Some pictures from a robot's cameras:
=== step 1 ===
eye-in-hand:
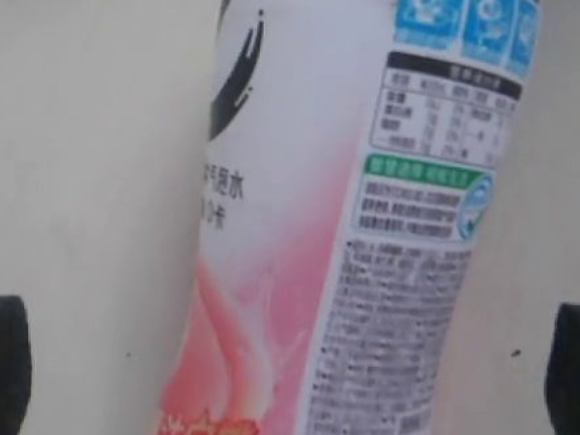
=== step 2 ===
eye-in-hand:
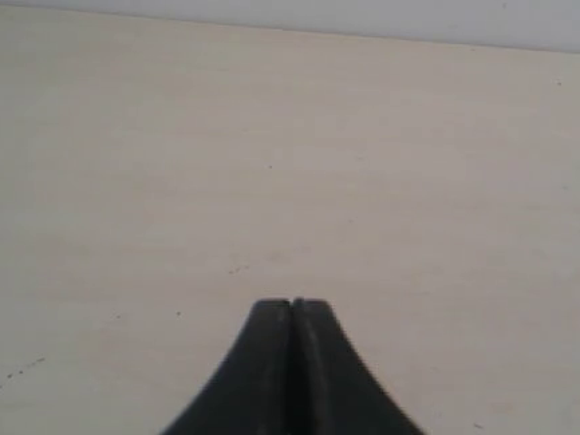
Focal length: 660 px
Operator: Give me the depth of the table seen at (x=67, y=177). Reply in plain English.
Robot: I'd estimate 43.9 cm.
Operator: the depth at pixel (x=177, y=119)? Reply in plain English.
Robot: 50.9 cm from the camera.
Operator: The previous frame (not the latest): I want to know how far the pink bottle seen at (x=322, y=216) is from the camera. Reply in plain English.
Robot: I'd estimate 11.9 cm.
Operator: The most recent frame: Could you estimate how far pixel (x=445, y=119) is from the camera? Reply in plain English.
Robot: Approximately 54.6 cm.
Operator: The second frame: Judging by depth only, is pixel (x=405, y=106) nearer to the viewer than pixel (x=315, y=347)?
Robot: No
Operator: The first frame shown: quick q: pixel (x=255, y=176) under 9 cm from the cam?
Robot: No
